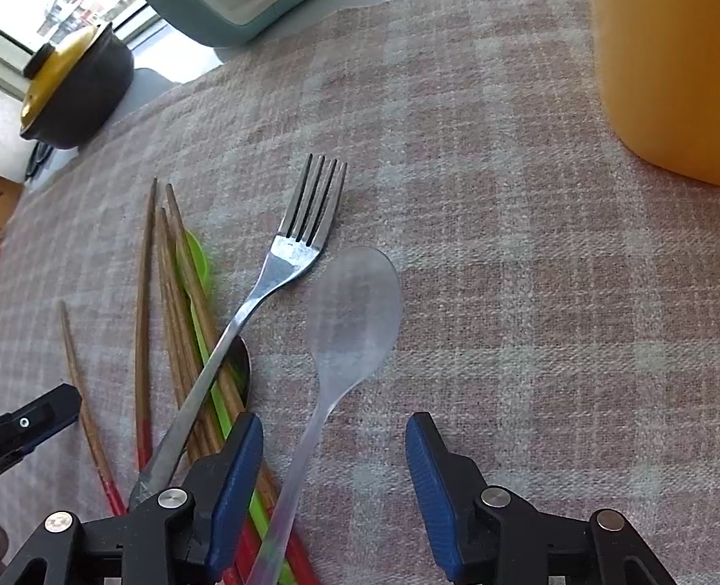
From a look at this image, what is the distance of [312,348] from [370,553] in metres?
0.081

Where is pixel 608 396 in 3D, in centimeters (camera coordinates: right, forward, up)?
(7.9, 10.4, -3.1)

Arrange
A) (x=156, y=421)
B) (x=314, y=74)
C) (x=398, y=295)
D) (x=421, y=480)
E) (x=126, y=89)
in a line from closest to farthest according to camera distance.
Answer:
(x=421, y=480), (x=398, y=295), (x=156, y=421), (x=314, y=74), (x=126, y=89)

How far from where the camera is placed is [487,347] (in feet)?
0.412

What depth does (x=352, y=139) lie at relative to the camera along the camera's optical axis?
0.178m

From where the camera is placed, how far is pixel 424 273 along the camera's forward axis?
0.469ft

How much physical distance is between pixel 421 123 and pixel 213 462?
0.506 feet

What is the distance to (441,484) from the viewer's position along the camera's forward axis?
0.080 m

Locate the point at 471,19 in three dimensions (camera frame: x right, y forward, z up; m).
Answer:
(0.063, 0.175, 0.150)

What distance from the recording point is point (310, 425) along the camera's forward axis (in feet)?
0.462

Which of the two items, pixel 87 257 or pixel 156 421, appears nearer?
pixel 156 421

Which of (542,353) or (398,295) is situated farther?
(398,295)

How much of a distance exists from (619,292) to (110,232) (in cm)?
30.6

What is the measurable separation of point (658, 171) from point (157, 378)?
0.248 metres

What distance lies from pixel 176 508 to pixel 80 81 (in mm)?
425

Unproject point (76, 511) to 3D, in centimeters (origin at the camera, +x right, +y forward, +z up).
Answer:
(-18.8, 18.4, -14.3)

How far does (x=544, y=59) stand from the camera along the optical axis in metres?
0.150

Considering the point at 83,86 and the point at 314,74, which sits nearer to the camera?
the point at 314,74

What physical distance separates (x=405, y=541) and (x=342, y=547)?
24 millimetres

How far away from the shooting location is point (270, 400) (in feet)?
0.499

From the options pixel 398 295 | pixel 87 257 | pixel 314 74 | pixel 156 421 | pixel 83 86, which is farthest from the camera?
pixel 83 86

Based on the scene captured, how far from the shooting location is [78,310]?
9.45 inches

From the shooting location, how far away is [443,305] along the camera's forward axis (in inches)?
5.36
